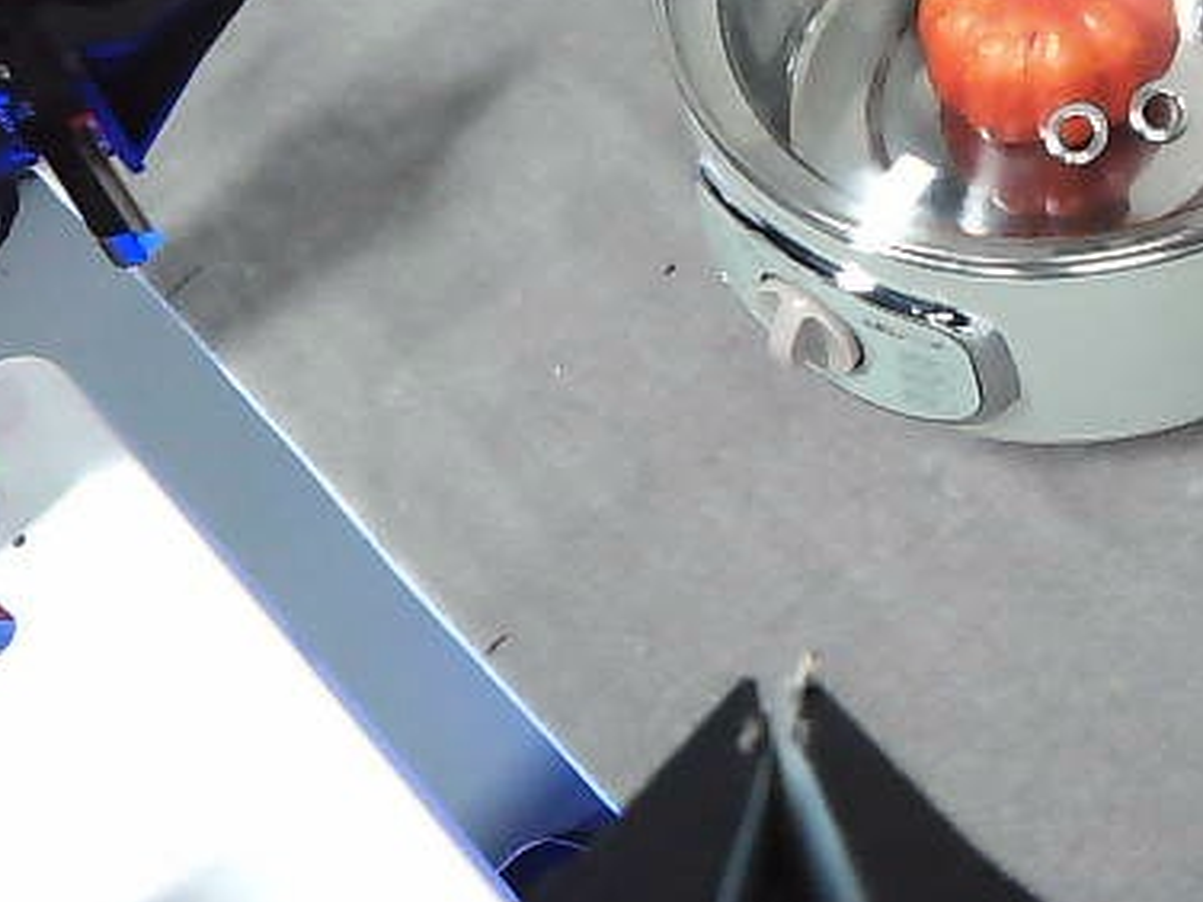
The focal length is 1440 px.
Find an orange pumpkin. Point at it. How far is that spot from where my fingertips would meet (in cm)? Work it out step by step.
Where the fingertips would meet: at (776, 714), depth ≈ 13.4 cm
Orange pumpkin: at (1041, 23), depth ≈ 43.6 cm
Ahead = object depth - fingertip depth = 43.6 - 13.4 = 30.2 cm
Right of the fingertips ≈ 8.0 cm
Down from the fingertips ≈ -15.0 cm
Distance = √(ahead² + right² + down²) = √(30.2² + 8.0² + (-15.0)²) = 34.7 cm
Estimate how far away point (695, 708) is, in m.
0.49
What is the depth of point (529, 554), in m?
0.52
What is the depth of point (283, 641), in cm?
53.5
